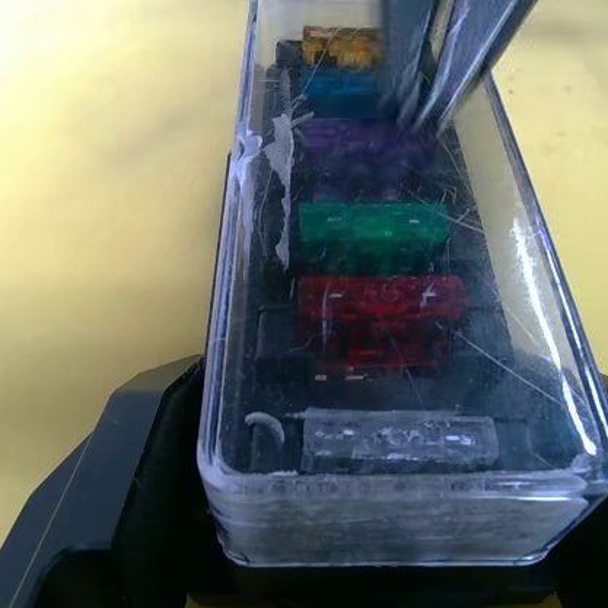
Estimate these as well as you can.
### What is the longest dimension of the teal fuse located at (347, 239)? Use a full sentence.
A ruler laid along the teal fuse located at (347, 239) would read about 2.1 centimeters.

### Am I right that the purple fuse located at (356, 159) is wider than 4 centimeters?
No.

### So how far is the purple fuse located at (356, 159) from the teal fuse located at (347, 239)? Use a full sentence.
In the real scene, the purple fuse located at (356, 159) and the teal fuse located at (347, 239) are separated by 1.8 centimeters, point to point.

